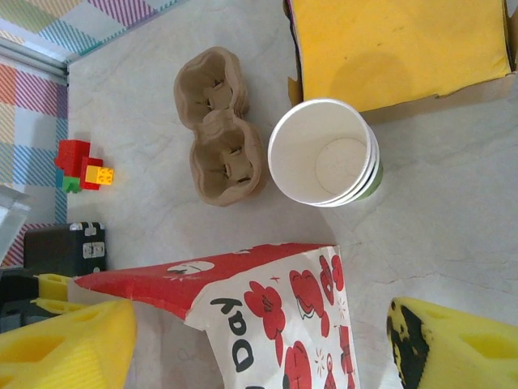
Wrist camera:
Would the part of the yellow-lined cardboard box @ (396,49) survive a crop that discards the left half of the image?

yes

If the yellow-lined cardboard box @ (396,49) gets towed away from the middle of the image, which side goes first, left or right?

right

